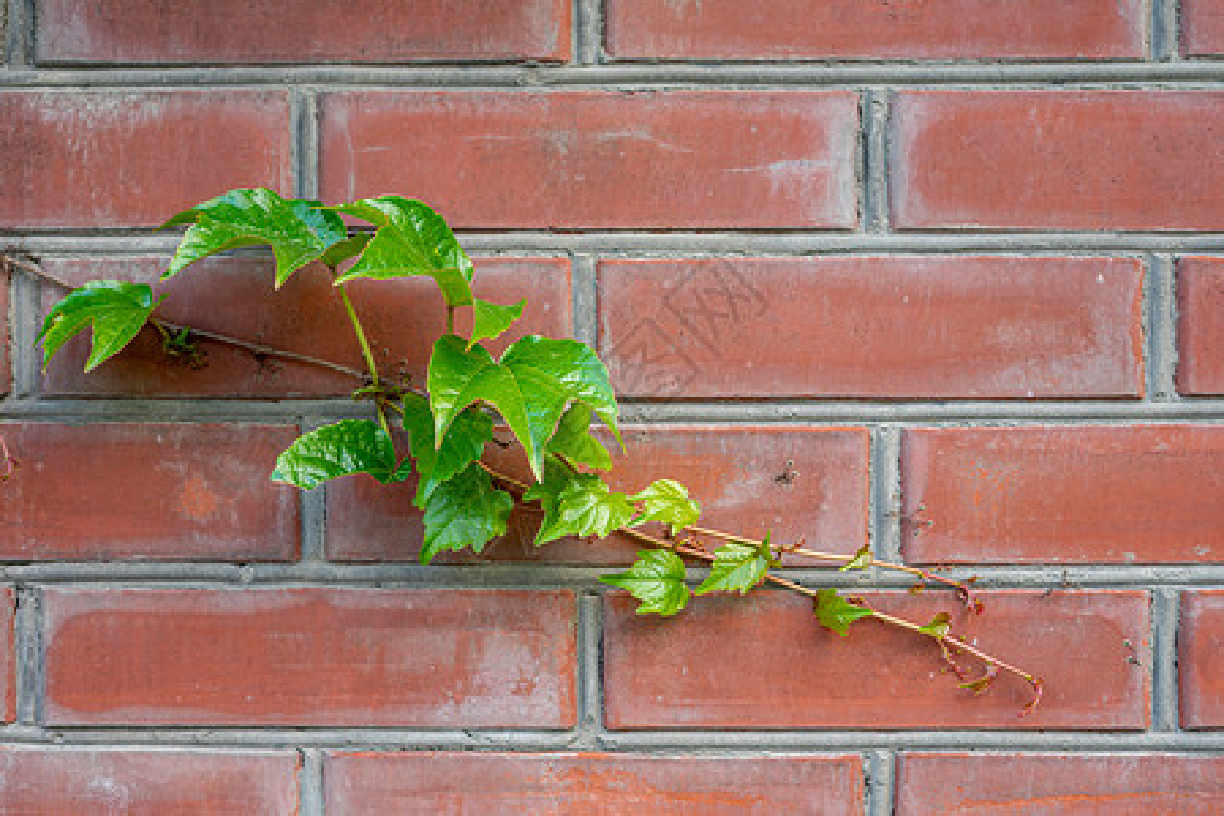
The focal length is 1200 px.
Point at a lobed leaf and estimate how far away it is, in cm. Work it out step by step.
Location: (257, 227)
Opposite edges: (161, 227), (346, 229)
Size in pixels = √((346 − 161)² + (229 − 227)²) = 185 px
Actual size ≈ 8.3 cm
Depth = focal length × actual size ÷ size in pixels = 1200 × 8.3 ÷ 185 = 53.8 cm
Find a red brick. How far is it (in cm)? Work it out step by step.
Location: (871, 667)
Opposite edges: (605, 667), (1149, 662)
Size in pixels = √((1149 − 605)² + (667 − 662)²) = 544 px
Actual size ≈ 26.7 cm
Depth = focal length × actual size ÷ size in pixels = 1200 × 26.7 ÷ 544 = 58.9 cm
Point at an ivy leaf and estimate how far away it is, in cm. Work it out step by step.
Location: (520, 387)
Opposite edges: (428, 379), (613, 395)
Size in pixels = √((613 − 428)² + (395 − 379)²) = 186 px
Actual size ≈ 7.9 cm
Depth = focal length × actual size ÷ size in pixels = 1200 × 7.9 ÷ 186 = 51.0 cm
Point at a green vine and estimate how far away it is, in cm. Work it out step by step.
Location: (474, 403)
Opposite edges: (9, 265), (1029, 705)
Size in pixels = √((1029 − 9)² + (705 − 265)²) = 1111 px
Actual size ≈ 50.6 cm
Depth = focal length × actual size ÷ size in pixels = 1200 × 50.6 ÷ 1111 = 54.7 cm
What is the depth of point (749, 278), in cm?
58.4
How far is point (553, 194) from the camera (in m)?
0.584
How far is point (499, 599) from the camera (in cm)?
59.0
